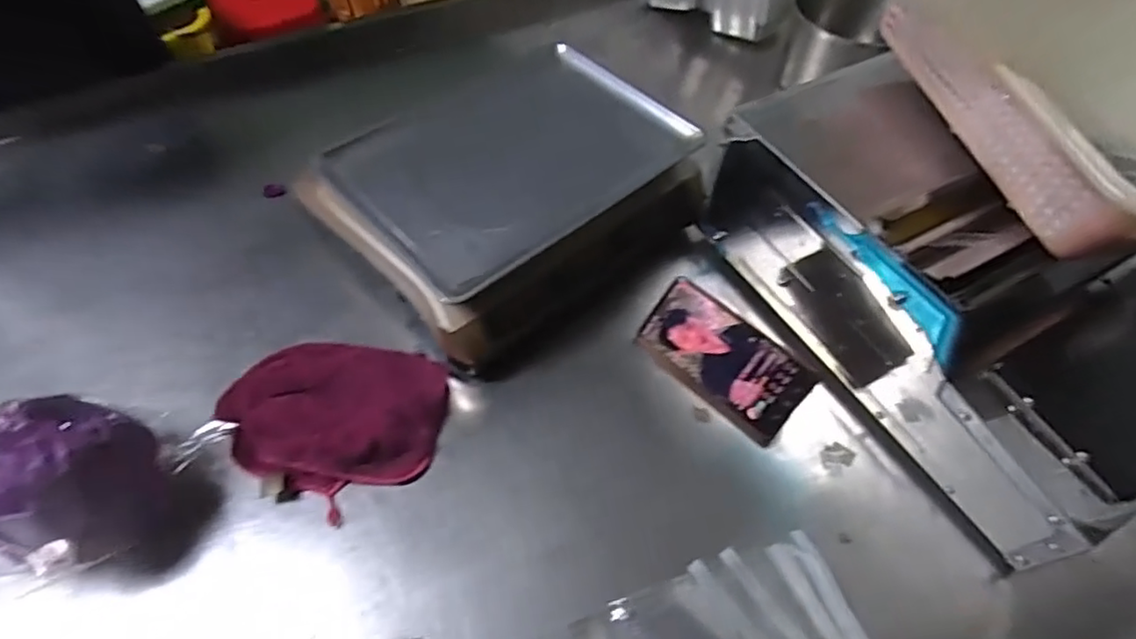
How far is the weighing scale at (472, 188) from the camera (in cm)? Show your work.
Edges: (379, 275), (639, 89)
Physical size across the view ~ 33.6 cm
Apparent size = sqrt((639 - 379)**2 + (275 - 89)**2) = 320 px
Focal length ~ 610 px
Depth = focal length * physical size / apparent size = 610 * 33.6 / 320 = 64.0 cm
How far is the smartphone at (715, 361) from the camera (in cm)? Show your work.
Edges: (654, 305), (792, 412)
Physical size across the view ~ 16.5 cm
Apparent size = sqrt((792 - 654)**2 + (412 - 305)**2) = 175 px
Depth = focal length * physical size / apparent size = 610 * 16.5 / 175 = 57.5 cm
